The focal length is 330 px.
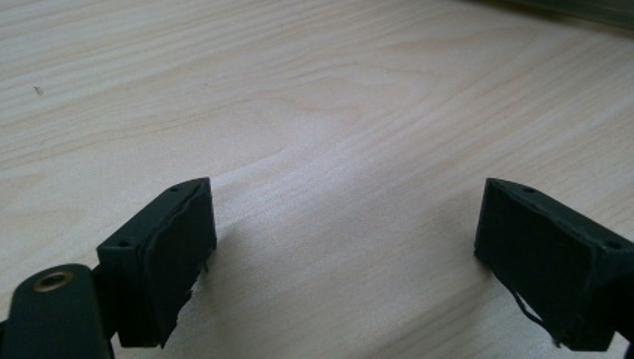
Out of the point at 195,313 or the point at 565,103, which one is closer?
the point at 195,313

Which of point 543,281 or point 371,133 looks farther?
point 371,133

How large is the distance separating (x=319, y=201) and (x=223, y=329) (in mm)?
49

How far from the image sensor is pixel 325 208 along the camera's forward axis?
0.359ft

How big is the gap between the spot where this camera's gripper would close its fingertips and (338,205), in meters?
0.005

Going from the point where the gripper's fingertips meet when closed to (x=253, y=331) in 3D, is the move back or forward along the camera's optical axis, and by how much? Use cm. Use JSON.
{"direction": "back", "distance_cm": 2.1}

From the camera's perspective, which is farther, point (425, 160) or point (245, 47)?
point (245, 47)

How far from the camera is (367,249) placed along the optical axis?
10.3 cm

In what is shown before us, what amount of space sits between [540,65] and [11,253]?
21.0 cm

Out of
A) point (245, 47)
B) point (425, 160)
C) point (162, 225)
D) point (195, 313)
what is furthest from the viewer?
point (245, 47)

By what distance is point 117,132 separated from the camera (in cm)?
12.6

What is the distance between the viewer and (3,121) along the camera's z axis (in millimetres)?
130

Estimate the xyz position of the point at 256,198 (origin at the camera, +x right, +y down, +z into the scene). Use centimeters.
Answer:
(-2.1, 0.6, 11.2)

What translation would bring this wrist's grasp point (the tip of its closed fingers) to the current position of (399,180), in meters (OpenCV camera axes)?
(0.019, -0.007, 0.000)

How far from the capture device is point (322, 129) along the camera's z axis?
125 millimetres

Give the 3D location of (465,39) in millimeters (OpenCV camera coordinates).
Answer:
(67, -63, 146)

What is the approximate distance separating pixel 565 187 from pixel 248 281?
0.363 ft

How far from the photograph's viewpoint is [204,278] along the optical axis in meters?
0.100

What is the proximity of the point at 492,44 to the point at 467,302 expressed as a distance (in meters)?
0.114

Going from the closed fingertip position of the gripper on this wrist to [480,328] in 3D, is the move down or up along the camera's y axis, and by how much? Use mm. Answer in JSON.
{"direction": "down", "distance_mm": 35}

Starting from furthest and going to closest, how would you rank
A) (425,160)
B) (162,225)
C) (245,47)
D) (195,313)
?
(245,47)
(425,160)
(195,313)
(162,225)

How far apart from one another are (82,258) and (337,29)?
136 millimetres

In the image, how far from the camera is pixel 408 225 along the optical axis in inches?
4.17

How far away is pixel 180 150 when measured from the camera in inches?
4.79

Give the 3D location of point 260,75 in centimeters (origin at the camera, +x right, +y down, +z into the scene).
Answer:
(-2.4, -4.4, 13.8)

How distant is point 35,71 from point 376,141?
0.502 feet

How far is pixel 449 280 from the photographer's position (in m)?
0.098
